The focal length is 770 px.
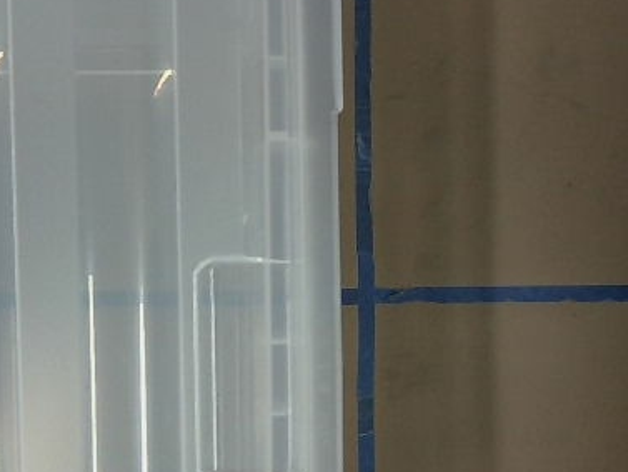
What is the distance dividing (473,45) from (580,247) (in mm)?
136

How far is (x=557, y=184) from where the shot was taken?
469mm

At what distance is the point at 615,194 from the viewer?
0.47m

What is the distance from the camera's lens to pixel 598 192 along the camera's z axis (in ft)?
1.54

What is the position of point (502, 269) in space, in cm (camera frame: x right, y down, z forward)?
(11.2, 2.0, 46.6)

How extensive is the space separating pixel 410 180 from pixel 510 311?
0.10 meters

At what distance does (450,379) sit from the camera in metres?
0.46

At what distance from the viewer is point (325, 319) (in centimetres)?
30.2

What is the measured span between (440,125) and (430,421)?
0.18m

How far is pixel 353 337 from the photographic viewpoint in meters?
0.46

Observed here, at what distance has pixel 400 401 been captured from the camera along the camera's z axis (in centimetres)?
46.2

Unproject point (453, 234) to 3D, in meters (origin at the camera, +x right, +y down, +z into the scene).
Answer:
(0.083, -0.001, 0.465)

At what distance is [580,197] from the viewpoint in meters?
0.47

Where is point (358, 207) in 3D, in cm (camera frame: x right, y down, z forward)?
(2.7, -1.7, 46.2)

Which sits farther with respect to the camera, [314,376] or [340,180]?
[340,180]

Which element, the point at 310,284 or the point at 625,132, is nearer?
the point at 310,284

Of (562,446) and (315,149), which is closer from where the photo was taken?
(315,149)

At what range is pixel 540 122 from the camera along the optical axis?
46.9 centimetres

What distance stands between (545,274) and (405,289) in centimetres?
8.4

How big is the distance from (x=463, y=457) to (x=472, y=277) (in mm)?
108

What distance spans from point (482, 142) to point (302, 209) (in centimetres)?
20.3
